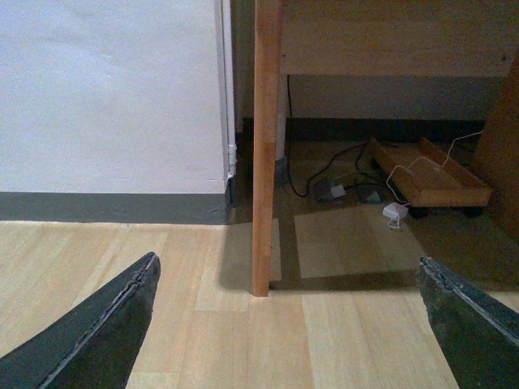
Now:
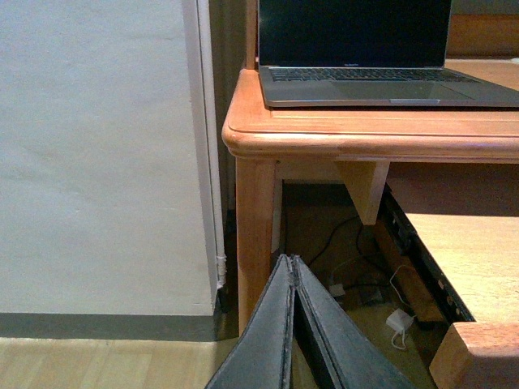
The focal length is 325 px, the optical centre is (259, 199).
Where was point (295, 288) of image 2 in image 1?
on the gripper
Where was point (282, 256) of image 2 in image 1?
on the gripper
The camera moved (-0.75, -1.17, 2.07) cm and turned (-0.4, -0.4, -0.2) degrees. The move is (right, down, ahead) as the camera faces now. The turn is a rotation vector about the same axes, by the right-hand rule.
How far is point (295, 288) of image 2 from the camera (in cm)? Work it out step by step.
Same point in image 1: it moves with the camera, so can't triangulate
Estimated depth ≈ 8.1 cm
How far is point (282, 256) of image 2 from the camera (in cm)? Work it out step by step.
Same point in image 1: it moves with the camera, so can't triangulate
Estimated depth ≈ 9.5 cm
